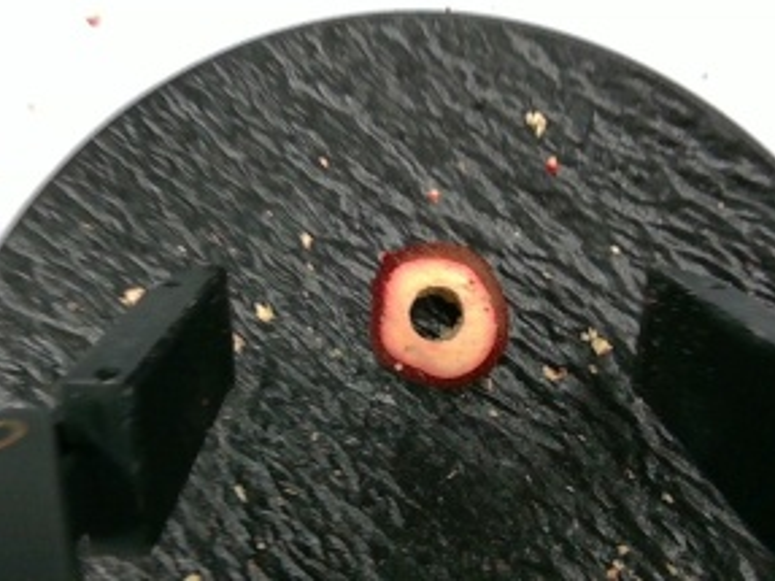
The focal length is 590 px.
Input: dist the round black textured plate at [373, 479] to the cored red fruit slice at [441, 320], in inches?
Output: 1.6in
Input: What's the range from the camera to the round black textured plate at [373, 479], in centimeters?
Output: 13.2cm
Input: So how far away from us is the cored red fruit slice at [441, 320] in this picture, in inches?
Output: 4.7in
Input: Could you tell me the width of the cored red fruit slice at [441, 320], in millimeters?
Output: 27mm
